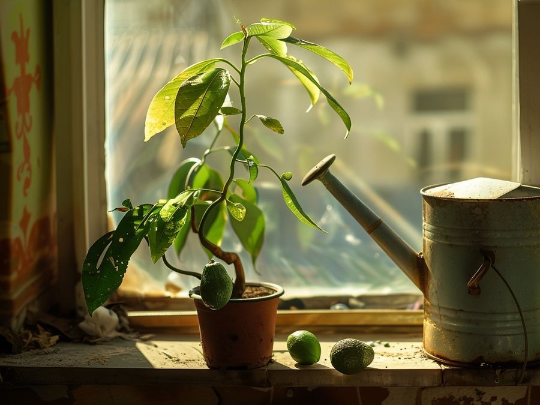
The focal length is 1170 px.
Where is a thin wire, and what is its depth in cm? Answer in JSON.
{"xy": [521, 319], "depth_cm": 142.6}
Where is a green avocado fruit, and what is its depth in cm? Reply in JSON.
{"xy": [215, 285], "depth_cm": 139.6}
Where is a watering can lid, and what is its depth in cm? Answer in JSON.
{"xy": [474, 189], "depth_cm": 143.9}
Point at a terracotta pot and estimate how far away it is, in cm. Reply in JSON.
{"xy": [238, 329], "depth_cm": 145.7}
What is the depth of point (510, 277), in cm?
142.4
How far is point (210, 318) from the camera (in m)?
1.453
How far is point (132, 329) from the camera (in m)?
1.642
